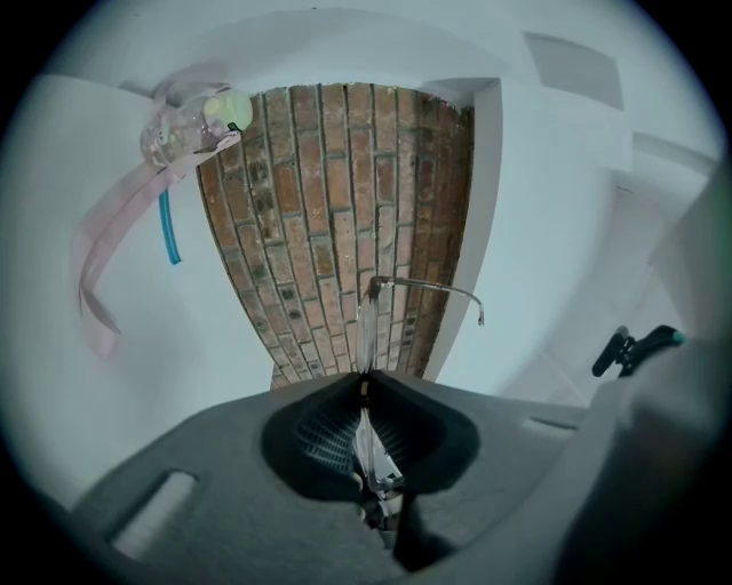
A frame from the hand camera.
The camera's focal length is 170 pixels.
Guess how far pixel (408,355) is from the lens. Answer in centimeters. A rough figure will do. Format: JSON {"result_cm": 83}
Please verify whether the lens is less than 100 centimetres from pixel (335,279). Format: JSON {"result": true}
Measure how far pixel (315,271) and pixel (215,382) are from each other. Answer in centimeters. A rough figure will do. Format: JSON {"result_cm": 37}
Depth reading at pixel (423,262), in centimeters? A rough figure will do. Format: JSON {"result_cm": 54}
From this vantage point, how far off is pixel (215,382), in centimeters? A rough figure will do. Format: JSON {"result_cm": 29}
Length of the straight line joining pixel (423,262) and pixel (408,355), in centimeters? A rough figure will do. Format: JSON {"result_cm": 52}
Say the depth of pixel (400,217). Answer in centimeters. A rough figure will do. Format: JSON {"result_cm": 44}
